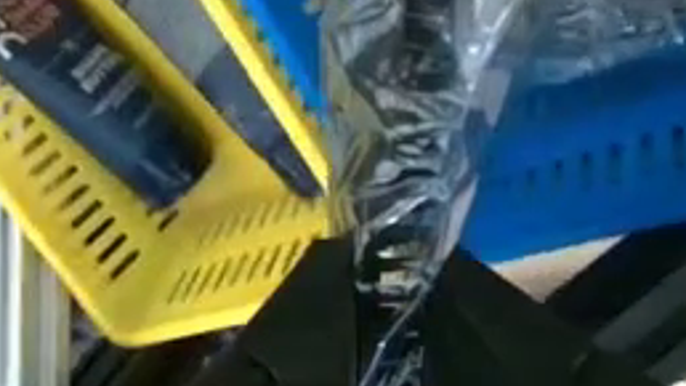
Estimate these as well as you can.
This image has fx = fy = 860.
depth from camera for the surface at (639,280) 17.2 cm
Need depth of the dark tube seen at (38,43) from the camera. 25.3 cm
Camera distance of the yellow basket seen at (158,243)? 28.7 cm
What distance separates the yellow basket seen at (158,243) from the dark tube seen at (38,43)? 7.6 cm
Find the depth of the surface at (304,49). 18.9 cm
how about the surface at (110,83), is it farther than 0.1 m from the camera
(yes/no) yes
